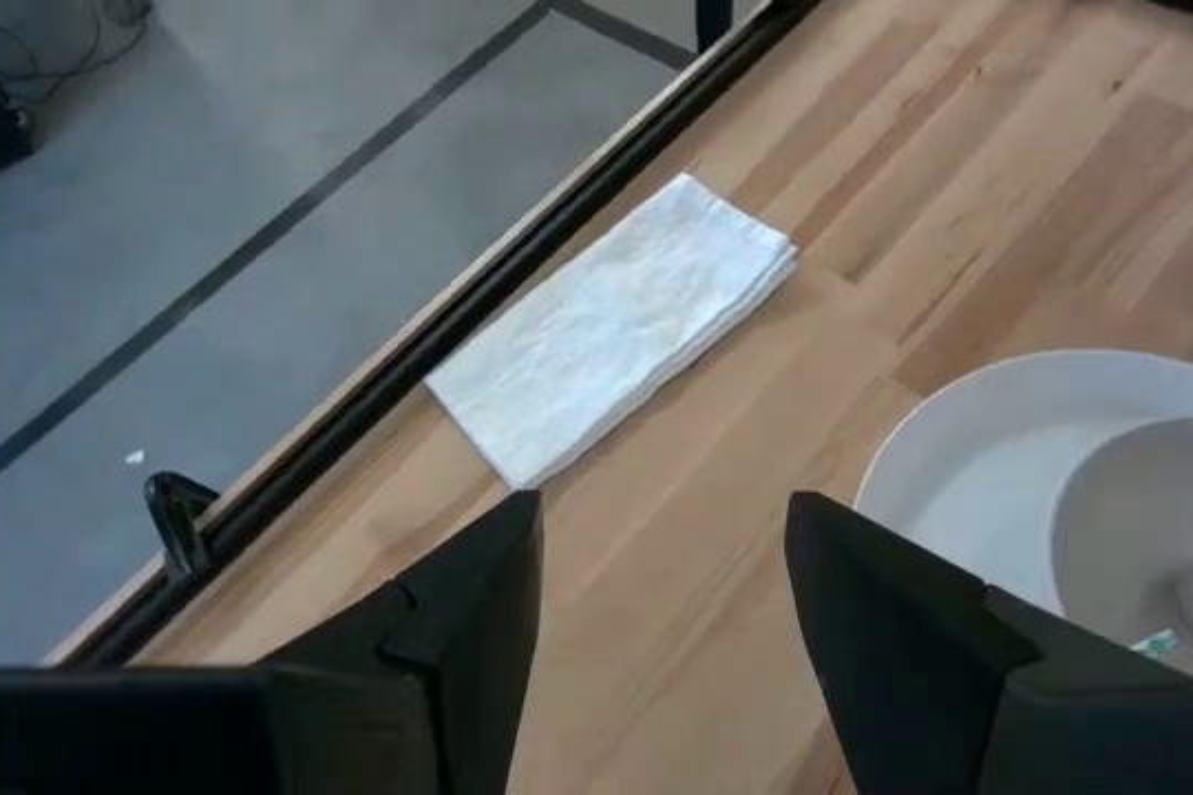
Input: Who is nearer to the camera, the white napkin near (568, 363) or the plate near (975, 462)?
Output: The plate
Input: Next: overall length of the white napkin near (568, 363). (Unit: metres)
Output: About 0.235 metres
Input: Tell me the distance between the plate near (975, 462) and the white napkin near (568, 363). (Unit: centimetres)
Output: About 24.7 centimetres
